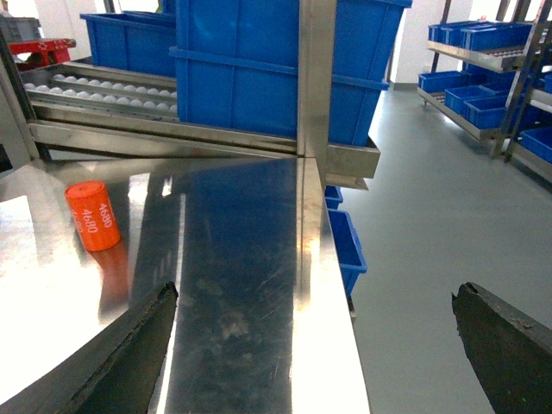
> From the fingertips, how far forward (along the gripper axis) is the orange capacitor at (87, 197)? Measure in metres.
0.291 metres.
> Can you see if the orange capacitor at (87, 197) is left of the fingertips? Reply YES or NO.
YES
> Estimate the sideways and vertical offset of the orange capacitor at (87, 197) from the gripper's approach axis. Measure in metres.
0.251 metres to the left / 0.121 metres down.
